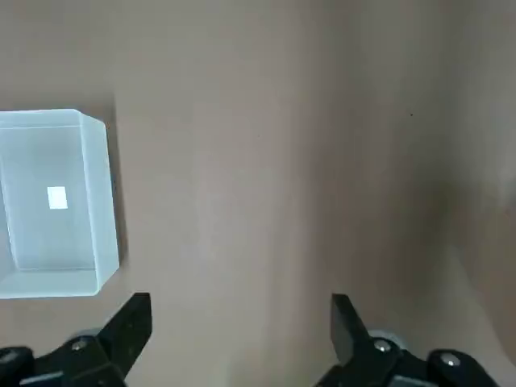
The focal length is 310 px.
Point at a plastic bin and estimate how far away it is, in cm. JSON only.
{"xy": [58, 231], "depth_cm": 63.6}
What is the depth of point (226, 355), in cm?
67.3
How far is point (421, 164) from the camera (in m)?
0.613
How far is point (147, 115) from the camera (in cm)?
60.5
